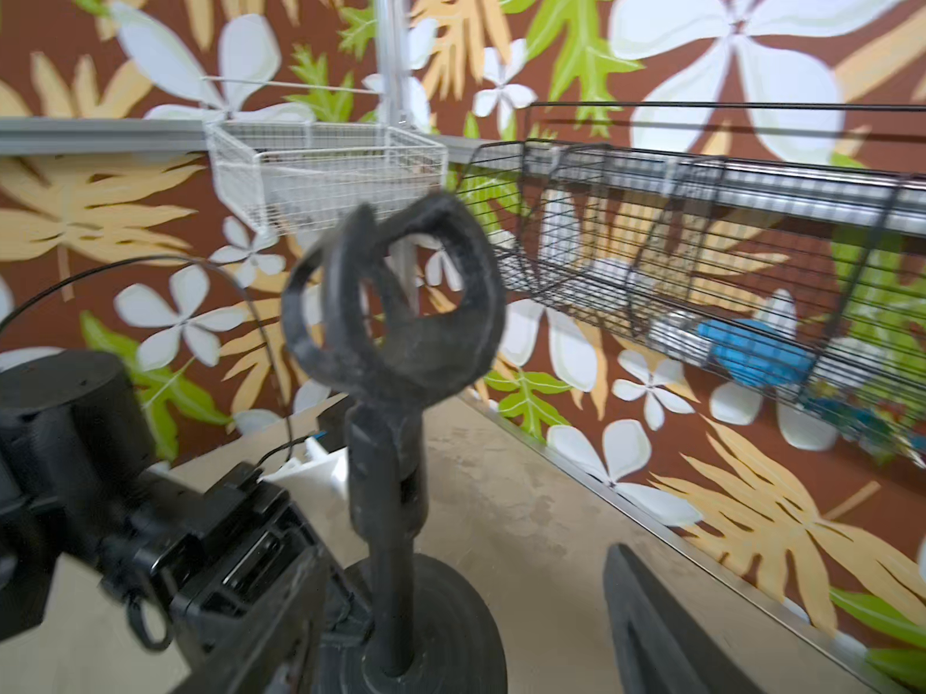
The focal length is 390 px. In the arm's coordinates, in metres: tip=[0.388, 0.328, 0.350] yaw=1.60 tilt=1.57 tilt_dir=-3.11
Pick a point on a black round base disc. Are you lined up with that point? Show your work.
Black round base disc: at (459, 663)
Where the gripper would land if it went straight down: (465, 568)
Offset right in the image ~ 0.002 m
Offset up in the image ~ 0.041 m (measured in the arm's xy plane; from this camera angle, the point appears below the landing spot)
Image right, in the arm's axes = (cos(yaw), sin(yaw)) = (cos(1.60), sin(1.60)) = (-0.029, 1.000)
Image up, in the arm's axes = (-sin(yaw), cos(yaw)) = (-1.000, -0.029)
Move = offset right * image right + offset up * image up = 0.002 * (-0.029, 1.000) + 0.041 * (-1.000, -0.029) = (-0.041, 0.001) m
Goal = tip + move = (0.388, 0.328) + (-0.041, 0.001) = (0.347, 0.329) m
Distance to move = sqrt((-0.041)**2 + 0.001**2) = 0.041 m
Lined up (within 0.02 m)? 0.041 >= 0.02, so no
